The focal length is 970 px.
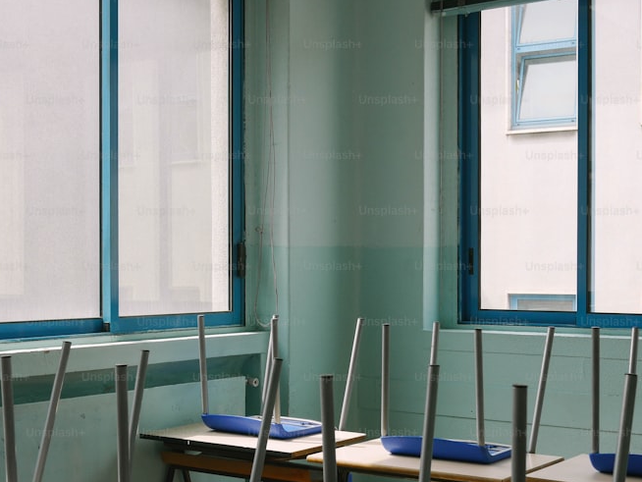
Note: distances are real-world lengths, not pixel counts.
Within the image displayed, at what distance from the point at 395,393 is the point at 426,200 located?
2.87ft

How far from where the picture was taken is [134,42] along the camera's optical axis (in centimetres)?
373

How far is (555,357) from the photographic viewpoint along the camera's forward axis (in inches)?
154

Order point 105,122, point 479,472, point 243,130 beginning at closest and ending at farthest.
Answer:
point 479,472 → point 105,122 → point 243,130

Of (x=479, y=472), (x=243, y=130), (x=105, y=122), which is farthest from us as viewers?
(x=243, y=130)

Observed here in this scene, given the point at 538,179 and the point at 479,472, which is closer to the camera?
the point at 479,472

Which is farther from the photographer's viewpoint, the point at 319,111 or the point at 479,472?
the point at 319,111

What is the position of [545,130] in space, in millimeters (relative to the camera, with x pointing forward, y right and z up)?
(4207, 971, 479)

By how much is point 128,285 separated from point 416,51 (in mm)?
1683

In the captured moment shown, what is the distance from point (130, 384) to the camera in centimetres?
337

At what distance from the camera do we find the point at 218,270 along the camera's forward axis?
4.08 meters

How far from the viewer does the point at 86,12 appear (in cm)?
354

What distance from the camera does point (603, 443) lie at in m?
3.76

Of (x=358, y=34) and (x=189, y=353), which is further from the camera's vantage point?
(x=358, y=34)

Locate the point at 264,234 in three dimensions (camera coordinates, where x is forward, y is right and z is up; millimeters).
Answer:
(4175, -243, 29)

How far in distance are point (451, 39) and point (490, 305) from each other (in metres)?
1.22

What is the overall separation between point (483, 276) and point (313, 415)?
997 mm

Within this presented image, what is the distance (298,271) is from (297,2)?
1154 mm

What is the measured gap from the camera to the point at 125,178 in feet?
12.0

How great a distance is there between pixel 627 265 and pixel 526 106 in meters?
0.83

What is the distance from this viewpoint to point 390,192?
14.5 ft

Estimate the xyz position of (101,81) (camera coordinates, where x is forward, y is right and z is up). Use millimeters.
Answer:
(3579, -805, 582)

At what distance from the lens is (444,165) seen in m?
4.42
